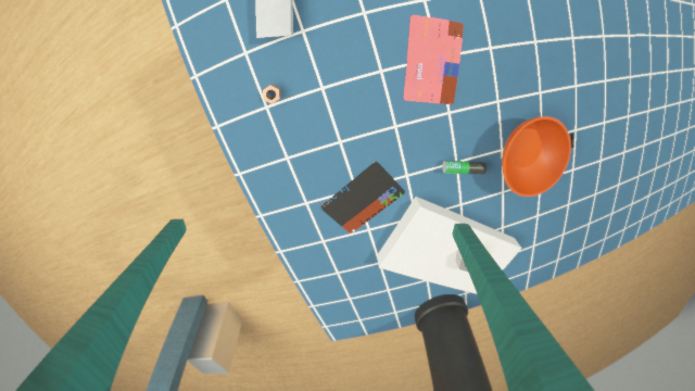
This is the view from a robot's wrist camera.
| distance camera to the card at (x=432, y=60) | 262 millimetres. |
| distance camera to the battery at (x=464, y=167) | 308 millimetres. |
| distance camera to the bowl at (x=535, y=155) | 312 millimetres. |
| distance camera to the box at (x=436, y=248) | 351 millimetres. |
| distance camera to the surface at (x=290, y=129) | 296 millimetres. |
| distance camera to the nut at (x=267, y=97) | 272 millimetres. |
